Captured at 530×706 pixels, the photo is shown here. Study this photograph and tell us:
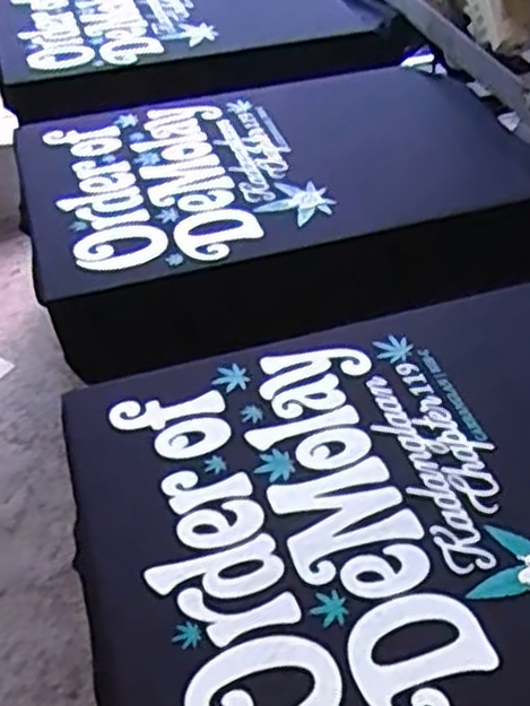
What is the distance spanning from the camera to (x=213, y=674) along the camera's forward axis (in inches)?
23.44

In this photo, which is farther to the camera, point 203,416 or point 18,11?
point 18,11

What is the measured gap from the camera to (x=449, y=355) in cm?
83.5

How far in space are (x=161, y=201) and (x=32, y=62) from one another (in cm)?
50.2

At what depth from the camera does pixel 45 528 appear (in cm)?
179.5

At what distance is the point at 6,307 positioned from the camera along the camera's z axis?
2297 millimetres

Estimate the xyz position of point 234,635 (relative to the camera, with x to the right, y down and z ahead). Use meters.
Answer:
(-0.022, 0.203, 0.619)

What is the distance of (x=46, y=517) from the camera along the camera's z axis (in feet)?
6.001

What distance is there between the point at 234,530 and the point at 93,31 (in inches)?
45.85

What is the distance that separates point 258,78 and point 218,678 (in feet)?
3.371

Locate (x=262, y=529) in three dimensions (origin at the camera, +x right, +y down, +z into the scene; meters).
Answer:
(-0.001, 0.141, 0.686)

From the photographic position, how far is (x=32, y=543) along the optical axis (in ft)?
5.745

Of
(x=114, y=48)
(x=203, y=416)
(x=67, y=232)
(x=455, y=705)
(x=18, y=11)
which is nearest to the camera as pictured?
(x=455, y=705)

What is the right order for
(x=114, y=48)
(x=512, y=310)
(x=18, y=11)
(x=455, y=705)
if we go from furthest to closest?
(x=18, y=11)
(x=114, y=48)
(x=512, y=310)
(x=455, y=705)

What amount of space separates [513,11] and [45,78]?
783 mm

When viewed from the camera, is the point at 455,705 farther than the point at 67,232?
No

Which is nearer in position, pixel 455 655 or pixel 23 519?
pixel 455 655

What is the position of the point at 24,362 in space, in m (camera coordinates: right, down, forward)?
(-0.611, 0.021, 2.178)

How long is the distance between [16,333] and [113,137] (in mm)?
1192

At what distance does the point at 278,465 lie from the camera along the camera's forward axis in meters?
0.731

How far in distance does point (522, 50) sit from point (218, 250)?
731 mm

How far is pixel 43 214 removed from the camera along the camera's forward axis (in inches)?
41.59

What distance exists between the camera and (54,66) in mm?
1400
